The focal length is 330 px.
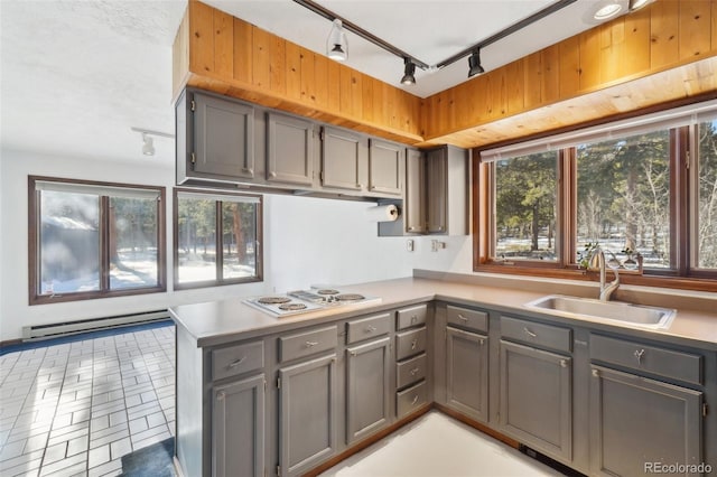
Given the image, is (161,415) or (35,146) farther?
(35,146)

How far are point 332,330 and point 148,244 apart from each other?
460 centimetres

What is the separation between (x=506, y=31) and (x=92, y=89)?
2.92m

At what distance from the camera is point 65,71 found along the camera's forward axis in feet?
7.32

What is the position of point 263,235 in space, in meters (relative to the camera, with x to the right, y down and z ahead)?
(-1.79, -0.05, 6.23)

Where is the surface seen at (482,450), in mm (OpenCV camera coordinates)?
(796, 1365, 2117)

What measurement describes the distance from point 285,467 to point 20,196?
16.3 ft

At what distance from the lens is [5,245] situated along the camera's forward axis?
4121mm

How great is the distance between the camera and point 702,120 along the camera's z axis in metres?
1.85

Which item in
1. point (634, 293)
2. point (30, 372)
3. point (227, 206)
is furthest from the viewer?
point (227, 206)

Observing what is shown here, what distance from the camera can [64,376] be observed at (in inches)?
127

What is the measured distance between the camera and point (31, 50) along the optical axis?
78.6 inches

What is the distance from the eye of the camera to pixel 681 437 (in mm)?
1491

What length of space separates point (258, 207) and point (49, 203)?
2.88m

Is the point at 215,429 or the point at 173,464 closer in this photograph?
the point at 215,429

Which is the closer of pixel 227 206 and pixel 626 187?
pixel 626 187

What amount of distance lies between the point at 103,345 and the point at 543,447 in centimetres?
481

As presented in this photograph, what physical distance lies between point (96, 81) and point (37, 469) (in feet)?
8.38

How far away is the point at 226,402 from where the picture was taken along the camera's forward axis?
1516 millimetres

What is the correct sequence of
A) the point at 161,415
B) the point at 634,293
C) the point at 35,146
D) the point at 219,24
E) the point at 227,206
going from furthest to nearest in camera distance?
1. the point at 227,206
2. the point at 35,146
3. the point at 161,415
4. the point at 634,293
5. the point at 219,24

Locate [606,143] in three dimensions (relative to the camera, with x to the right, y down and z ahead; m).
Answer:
(1.77, -0.68, 2.35)

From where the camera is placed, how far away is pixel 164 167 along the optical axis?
5.17 metres

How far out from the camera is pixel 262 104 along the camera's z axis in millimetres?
2027
